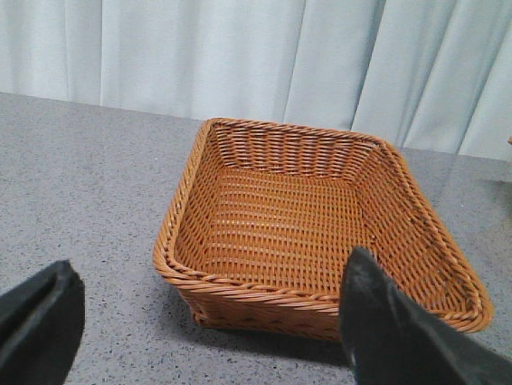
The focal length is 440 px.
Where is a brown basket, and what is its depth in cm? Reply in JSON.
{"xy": [273, 204], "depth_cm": 51.8}
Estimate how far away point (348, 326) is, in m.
0.105
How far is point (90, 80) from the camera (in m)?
0.752
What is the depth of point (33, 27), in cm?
71.6
